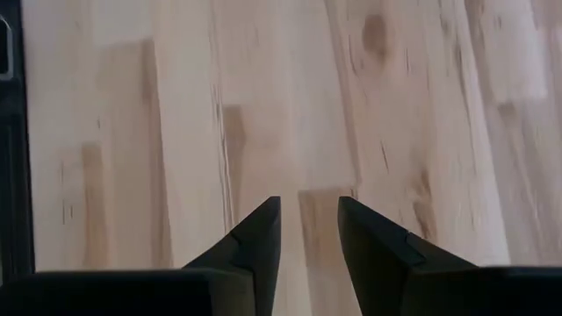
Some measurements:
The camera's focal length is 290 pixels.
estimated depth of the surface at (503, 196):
0.186 m
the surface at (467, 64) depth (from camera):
0.193 m
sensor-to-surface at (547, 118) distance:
0.188 m
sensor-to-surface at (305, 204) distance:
0.190 m
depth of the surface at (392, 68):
0.195 m
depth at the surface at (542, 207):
0.184 m
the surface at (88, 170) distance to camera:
0.196 m
